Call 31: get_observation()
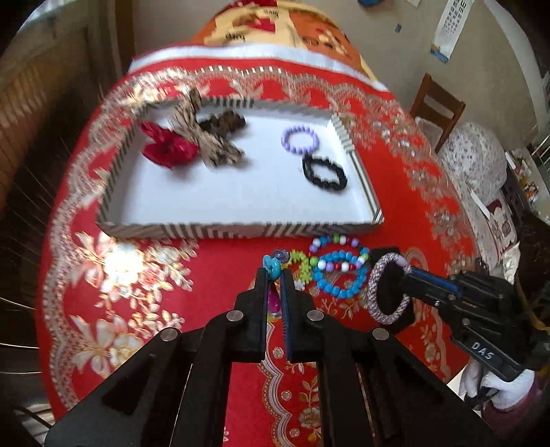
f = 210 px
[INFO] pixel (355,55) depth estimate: 50 cm
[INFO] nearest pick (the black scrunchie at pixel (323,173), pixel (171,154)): Pixel (171,154)
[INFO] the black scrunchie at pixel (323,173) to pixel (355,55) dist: 56 cm
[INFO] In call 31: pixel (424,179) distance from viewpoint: 38 cm
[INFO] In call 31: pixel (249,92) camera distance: 36 cm
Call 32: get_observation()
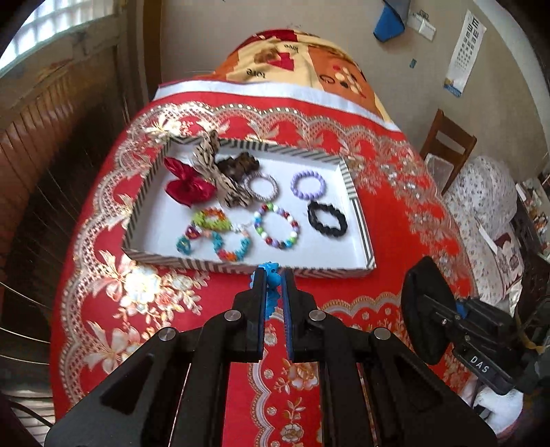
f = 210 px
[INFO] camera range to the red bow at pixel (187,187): 29 cm
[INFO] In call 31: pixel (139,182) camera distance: 23 cm
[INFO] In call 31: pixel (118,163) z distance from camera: 21 cm
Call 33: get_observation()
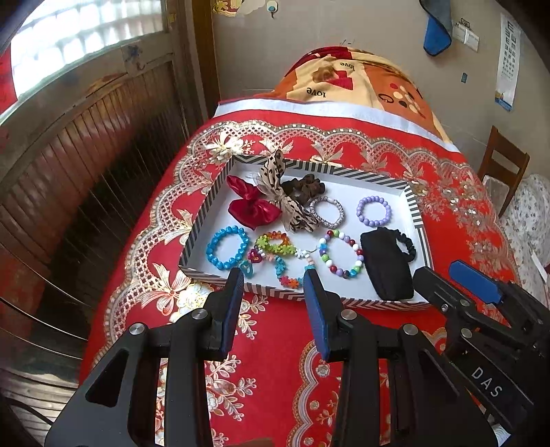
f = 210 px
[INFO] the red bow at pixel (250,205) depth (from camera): 31 cm
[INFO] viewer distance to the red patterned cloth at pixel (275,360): 20 cm
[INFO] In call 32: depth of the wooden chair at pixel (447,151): 81 cm
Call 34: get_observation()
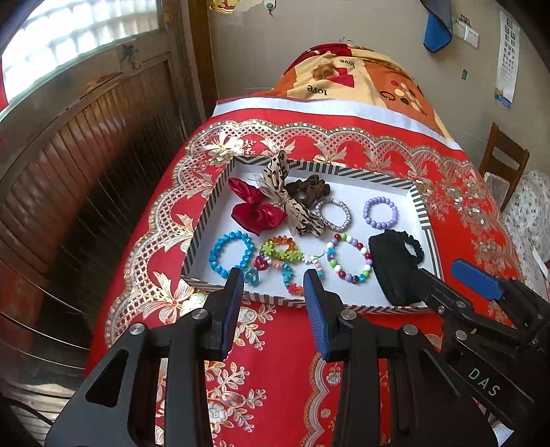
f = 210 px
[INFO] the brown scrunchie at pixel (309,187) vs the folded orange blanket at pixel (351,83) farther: The folded orange blanket
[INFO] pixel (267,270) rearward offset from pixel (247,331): 4 cm
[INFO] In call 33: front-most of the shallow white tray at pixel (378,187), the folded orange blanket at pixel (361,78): The shallow white tray
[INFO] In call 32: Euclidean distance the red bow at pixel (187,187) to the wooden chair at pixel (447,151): 124 cm
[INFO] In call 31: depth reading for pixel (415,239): 29 cm
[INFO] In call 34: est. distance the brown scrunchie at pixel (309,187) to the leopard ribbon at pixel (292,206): 4 cm
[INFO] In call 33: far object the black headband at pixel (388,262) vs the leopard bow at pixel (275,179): The leopard bow
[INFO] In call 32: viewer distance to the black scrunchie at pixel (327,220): 33 cm
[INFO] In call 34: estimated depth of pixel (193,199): 34 cm
